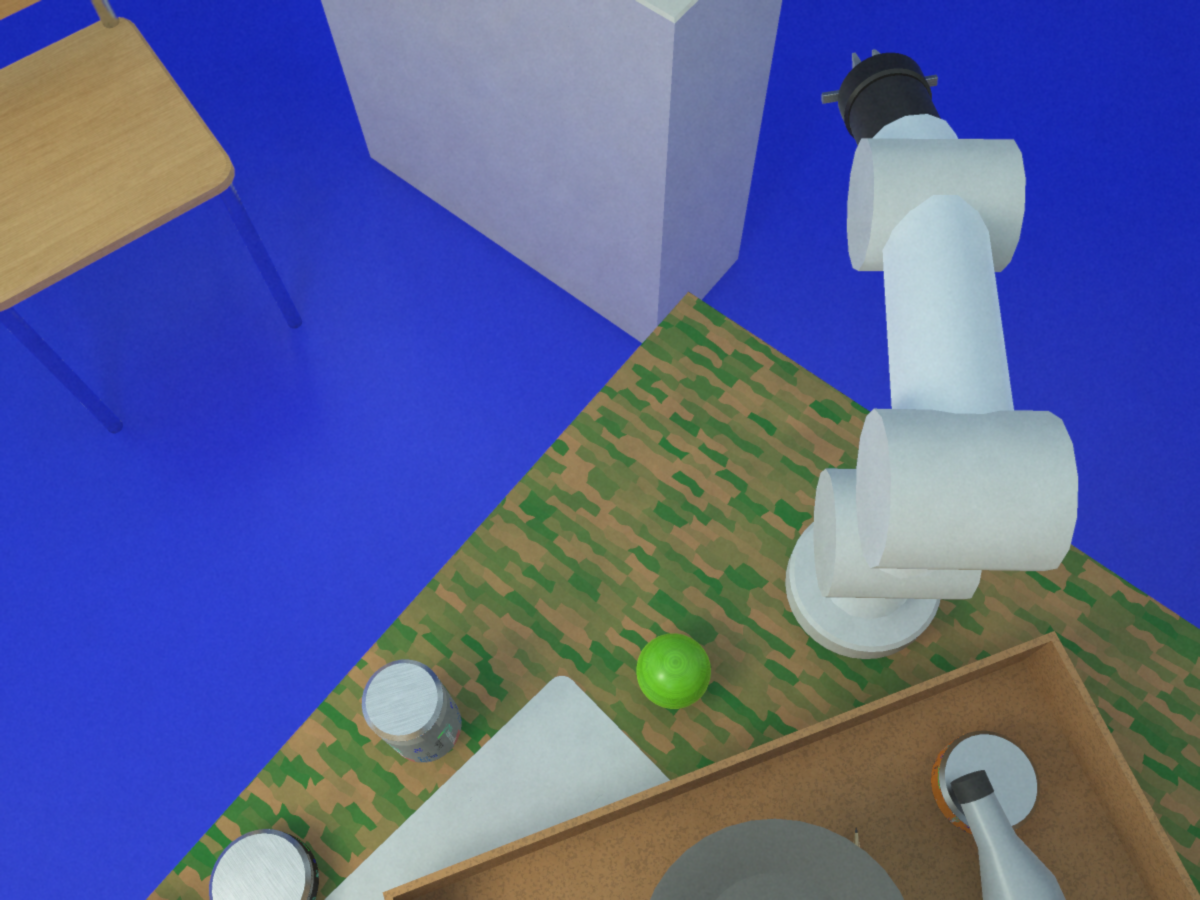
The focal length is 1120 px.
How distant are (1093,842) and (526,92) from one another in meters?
1.278

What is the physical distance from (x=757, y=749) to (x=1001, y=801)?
0.700 ft

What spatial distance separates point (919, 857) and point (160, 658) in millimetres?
1386

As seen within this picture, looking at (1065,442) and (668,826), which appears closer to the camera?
(1065,442)

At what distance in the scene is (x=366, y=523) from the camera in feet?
6.525

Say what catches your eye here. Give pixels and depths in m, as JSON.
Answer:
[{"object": "can", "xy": [1000, 769], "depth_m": 0.951}]

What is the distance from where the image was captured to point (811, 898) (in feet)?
2.837

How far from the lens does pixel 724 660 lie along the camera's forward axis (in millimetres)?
1033

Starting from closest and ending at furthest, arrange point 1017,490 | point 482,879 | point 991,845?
1. point 1017,490
2. point 991,845
3. point 482,879

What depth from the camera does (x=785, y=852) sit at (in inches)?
33.89

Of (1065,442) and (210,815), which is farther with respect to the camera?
(210,815)

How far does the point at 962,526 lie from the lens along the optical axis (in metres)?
0.697

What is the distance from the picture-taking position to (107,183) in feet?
5.685

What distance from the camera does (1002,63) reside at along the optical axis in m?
2.390

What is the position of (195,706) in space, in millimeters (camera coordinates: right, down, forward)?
(-673, 427, 1862)

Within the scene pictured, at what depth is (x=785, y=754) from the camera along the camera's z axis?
0.993 meters

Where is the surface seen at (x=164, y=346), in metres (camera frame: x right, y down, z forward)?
(-0.834, -0.198, 2.142)

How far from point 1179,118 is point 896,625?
71.75 inches
